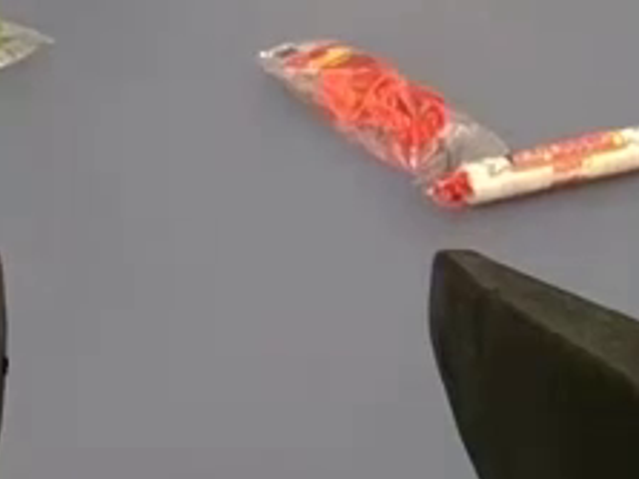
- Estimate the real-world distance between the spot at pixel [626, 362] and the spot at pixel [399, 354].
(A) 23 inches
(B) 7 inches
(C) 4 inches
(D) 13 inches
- (B)
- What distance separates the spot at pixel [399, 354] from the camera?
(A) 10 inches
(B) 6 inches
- (A)
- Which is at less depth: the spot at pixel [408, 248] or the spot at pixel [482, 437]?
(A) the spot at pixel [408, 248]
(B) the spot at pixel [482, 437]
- (B)
